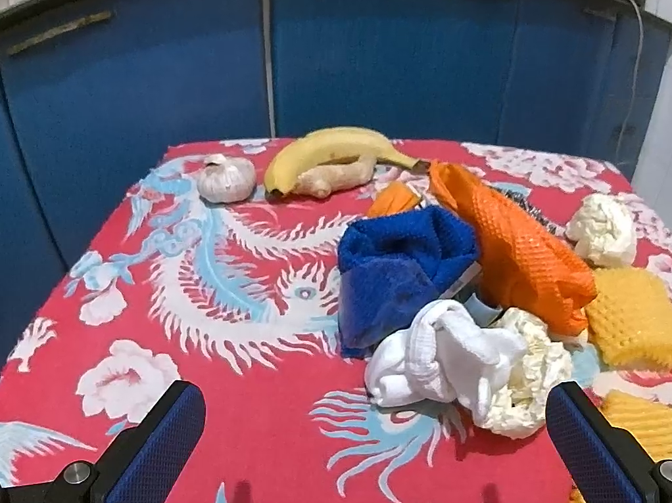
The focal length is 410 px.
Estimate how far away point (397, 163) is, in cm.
40.1
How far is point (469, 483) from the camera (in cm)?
16.7
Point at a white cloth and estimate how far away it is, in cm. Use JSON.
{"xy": [444, 358], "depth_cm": 17.4}
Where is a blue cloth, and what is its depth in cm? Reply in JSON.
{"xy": [396, 264], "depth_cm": 20.6}
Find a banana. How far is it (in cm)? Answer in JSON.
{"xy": [338, 142], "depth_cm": 39.0}
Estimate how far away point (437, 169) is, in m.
0.239
